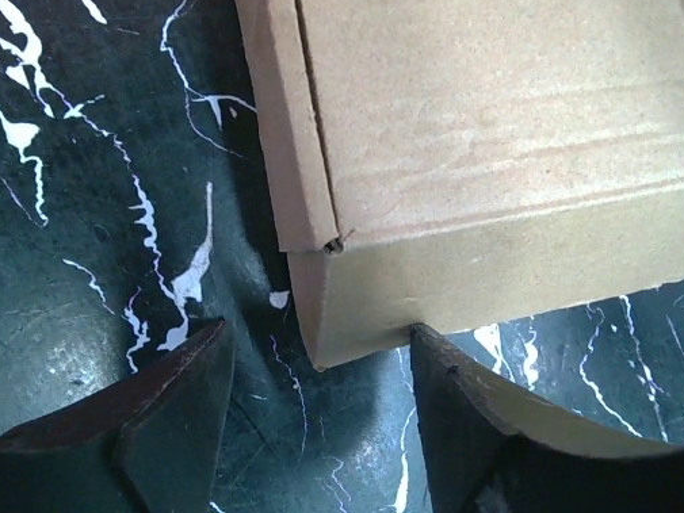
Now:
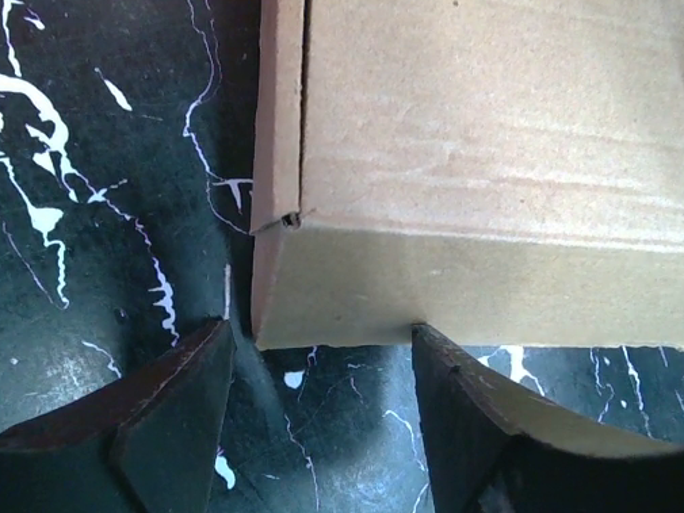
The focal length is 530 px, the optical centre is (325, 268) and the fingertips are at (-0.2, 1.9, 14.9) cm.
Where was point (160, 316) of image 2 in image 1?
[141, 234]
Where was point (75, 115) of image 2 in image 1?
[48, 28]
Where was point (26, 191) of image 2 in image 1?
[0, 106]
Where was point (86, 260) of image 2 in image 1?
[64, 177]
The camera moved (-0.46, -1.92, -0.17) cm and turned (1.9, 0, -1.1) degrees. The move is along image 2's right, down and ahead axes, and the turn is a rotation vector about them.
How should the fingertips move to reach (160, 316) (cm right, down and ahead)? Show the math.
Same point in image 1: (141, 234)
Lens distortion: small
Without the rotation = (141, 234) rotated by (-1.9, 0, 1.1) degrees = (142, 248)
Shift in y = 248 − 316 = -68 px
Pixels from centre = 248 − 268 = -20 px
Depth = (focal length × move down − pixels from centre × move ahead) / shift = (530 × (-1.92) − (-20) × (-0.17)) / (-68) = (-1017.6 − 3.4) / (-68) = -1021 / (-68) = 15.0 cm
Right of the camera = (x − centre x) × depth / focal length = (160 − 325) × 15.0 / 530 = -4.7 cm
Down from the camera = (y − centre y) × depth / focal length = (316 − 268) × 15.0 / 530 = 1.4 cm
From the fingertips = (right, down, depth) − fingertips = (-4.7, 1.4, 15.0) − (-0.2, 1.9, 14.9) = (-4.5, -0.5, 0.1) cm
Between the fingers? maybe
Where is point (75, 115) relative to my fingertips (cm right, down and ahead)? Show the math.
Same point in image 1: (48, 28)
Lens distortion: small
Without the rotation = (48, 28) rotated by (-1.9, 0, 1.1) degrees = (56, 44)
Shift in y = 44 − 115 = -71 px
Pixels from centre = 44 − 268 = -224 px
Depth = (focal length × move down − pixels from centre × move ahead) / shift = (530 × (-1.92) − (-224) × (-0.17)) / (-71) = (-1017.6 − 38.08) / (-71) = -1055.68 / (-71) = 14.9 cm
Right of the camera = (x − centre x) × depth / focal length = (75 − 325) × 14.9 / 530 = -7.0 cm
Down from the camera = (y − centre y) × depth / focal length = (115 − 268) × 14.9 / 530 = -4.3 cm
From the fingertips = (right, down, depth) − fingertips = (-7.0, -4.3, 14.9) − (-0.2, 1.9, 14.9) = (-6.8, -6.2, 0.0) cm
Between the fingers? no
